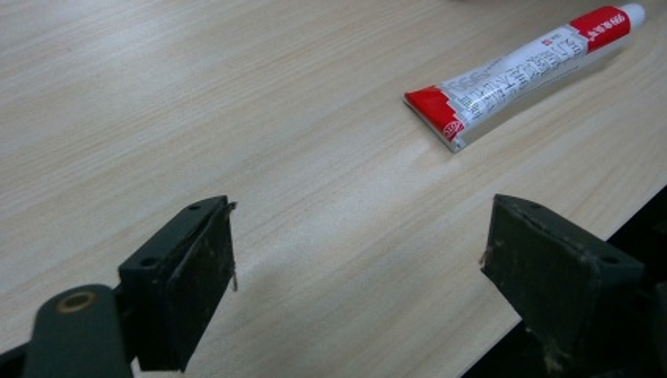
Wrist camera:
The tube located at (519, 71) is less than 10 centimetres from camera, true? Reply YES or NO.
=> NO
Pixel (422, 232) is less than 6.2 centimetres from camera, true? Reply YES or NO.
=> NO
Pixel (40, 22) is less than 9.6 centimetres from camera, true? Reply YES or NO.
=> NO
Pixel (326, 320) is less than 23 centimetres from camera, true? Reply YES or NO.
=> YES
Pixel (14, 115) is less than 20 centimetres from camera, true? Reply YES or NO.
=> YES
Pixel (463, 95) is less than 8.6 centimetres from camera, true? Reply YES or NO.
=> NO
